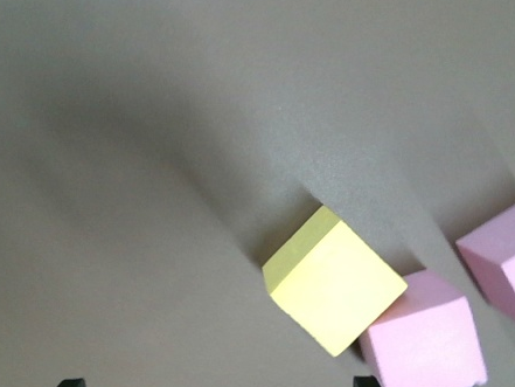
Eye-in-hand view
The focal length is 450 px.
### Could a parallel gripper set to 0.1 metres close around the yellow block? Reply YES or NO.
YES.

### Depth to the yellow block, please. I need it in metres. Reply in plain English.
Roughly 0.272 metres.

